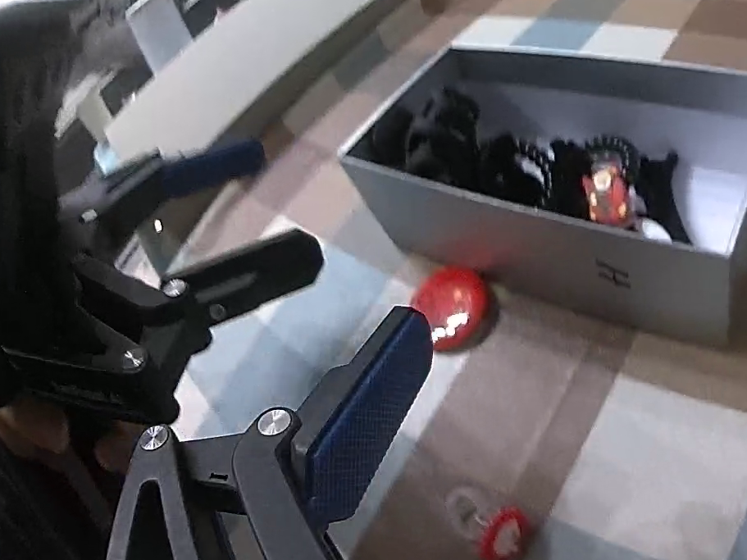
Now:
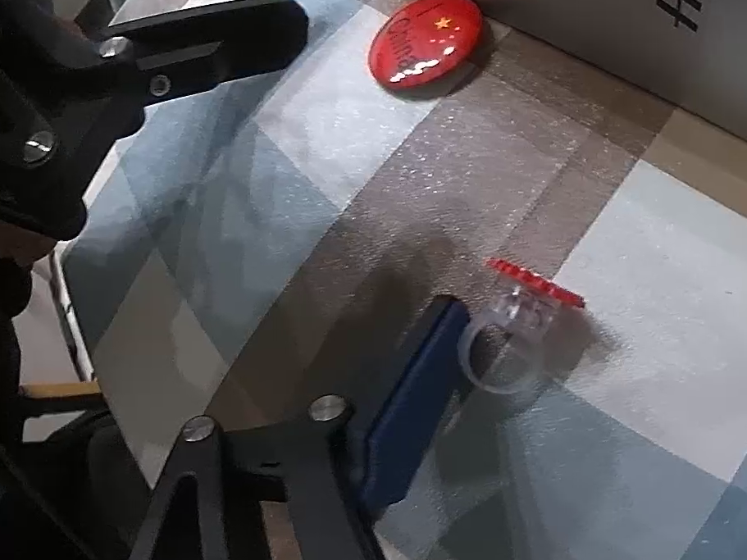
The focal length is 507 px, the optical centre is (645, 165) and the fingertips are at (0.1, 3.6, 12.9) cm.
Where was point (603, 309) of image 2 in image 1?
[610, 481]
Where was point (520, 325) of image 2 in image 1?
[551, 508]
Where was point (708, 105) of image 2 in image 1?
[658, 326]
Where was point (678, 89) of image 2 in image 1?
[635, 319]
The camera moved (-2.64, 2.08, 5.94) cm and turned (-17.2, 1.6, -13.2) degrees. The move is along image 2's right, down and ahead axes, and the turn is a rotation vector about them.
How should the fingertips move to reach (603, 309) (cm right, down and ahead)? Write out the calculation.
Match in image 1: (610, 481)
Lens distortion: too large to triangulate
Estimated depth ≈ 12.3 cm
Right of the camera = (x − centre x) × depth ÷ focal length = (603 − 645) × 12.3 ÷ 507 = -1.0 cm
Down from the camera = (y − centre y) × depth ÷ focal length = (309 − 165) × 12.3 ÷ 507 = 3.5 cm
From the fingertips = (right, down, depth) − fingertips = (-1.0, 3.5, 12.3) − (0.1, 3.6, 12.9) = (-1.1, -0.1, -0.6) cm
Would closing now pinch that exact spot? yes
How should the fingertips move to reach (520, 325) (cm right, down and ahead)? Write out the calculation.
Match in image 1: (551, 508)
Lens distortion: too large to triangulate
Estimated depth ≈ 11.2 cm
Right of the camera ≈ -2.9 cm
Down from the camera ≈ 3.8 cm
From the fingertips = (right, down, depth) − fingertips = (-2.9, 3.8, 11.2) − (0.1, 3.6, 12.9) = (-3.0, 0.2, -1.7) cm
Would closing now pinch that exact spot? maybe
